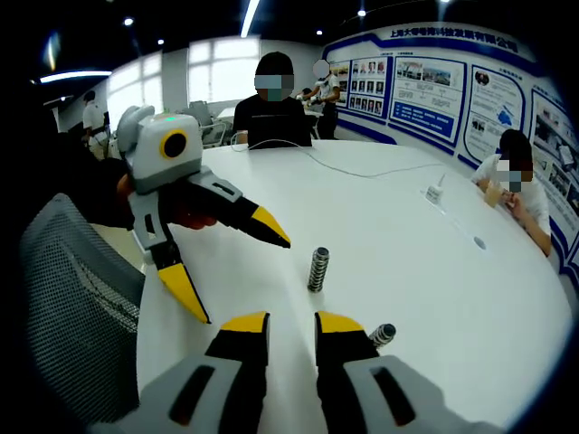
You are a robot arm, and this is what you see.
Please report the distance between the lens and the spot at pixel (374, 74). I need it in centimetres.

218

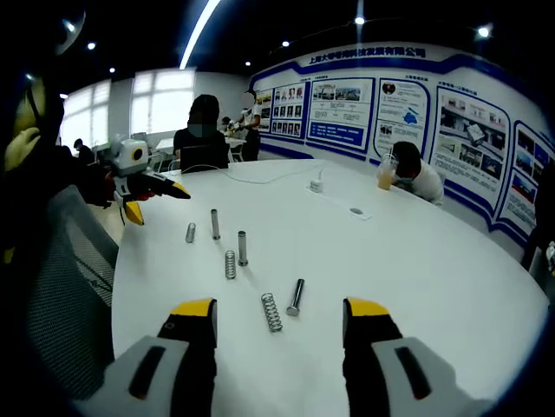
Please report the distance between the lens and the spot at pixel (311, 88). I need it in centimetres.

253

